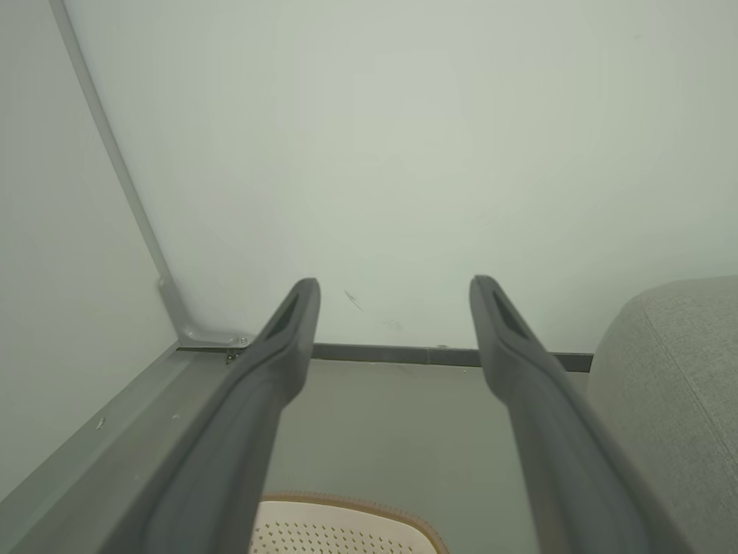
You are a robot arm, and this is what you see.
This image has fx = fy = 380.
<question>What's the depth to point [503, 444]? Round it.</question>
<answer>It's 67 cm away.</answer>
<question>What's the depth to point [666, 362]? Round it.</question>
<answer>It's 35 cm away.</answer>
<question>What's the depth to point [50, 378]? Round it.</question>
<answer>It's 71 cm away.</answer>
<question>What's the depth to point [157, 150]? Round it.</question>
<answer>It's 86 cm away.</answer>
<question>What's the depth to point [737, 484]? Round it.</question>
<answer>It's 23 cm away.</answer>
